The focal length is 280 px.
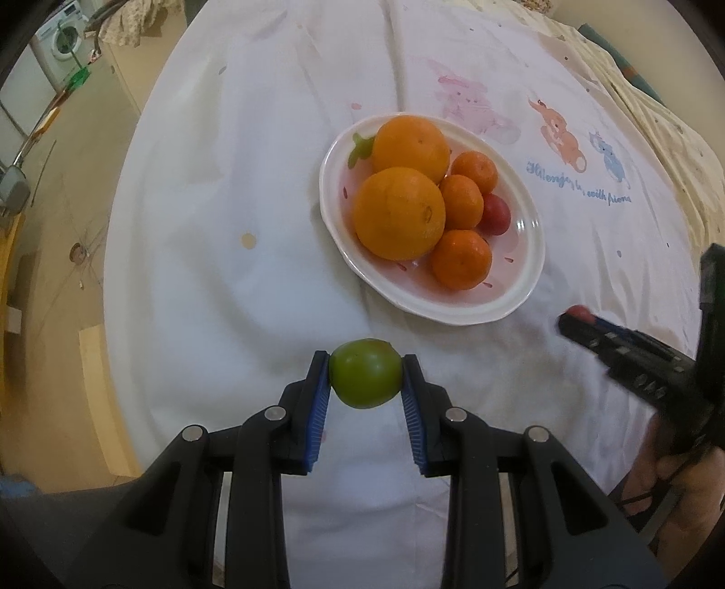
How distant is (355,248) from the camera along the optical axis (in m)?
0.176

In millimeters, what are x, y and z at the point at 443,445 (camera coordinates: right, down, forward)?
(22, 43, 67)

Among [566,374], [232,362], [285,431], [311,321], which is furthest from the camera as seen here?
[566,374]

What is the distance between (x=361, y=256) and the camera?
0.576 feet

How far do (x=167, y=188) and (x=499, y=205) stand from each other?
263 millimetres

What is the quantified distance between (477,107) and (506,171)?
118mm

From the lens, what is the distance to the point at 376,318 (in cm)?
18.1

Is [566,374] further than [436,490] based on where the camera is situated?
Yes

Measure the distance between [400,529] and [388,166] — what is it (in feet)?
0.835

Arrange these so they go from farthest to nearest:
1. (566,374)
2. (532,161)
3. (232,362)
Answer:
(532,161) → (566,374) → (232,362)

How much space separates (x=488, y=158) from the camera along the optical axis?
21.4cm

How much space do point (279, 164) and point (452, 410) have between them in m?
0.190

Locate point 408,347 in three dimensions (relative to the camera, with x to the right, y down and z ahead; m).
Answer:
(0.030, 0.037, 0.181)

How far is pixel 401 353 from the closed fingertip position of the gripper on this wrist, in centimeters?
5.4

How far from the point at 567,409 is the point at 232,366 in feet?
0.875

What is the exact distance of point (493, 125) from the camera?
0.874ft

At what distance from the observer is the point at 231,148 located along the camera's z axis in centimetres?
16.0

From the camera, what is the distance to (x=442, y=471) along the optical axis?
6.3 centimetres

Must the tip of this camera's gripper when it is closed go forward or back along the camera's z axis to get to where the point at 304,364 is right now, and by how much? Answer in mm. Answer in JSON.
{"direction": "forward", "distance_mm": 29}

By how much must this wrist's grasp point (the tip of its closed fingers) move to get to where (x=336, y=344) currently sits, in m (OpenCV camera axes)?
(-0.017, -0.002, 0.037)

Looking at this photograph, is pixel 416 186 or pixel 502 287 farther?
pixel 502 287

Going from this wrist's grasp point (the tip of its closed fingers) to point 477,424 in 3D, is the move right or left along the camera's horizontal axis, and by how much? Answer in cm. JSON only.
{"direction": "right", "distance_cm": 3.3}

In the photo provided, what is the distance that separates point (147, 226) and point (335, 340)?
0.516 feet

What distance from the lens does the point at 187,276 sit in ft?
0.462

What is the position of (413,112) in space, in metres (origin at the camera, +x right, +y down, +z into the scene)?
(0.051, -0.182, 0.241)

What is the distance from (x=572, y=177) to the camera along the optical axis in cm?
27.5
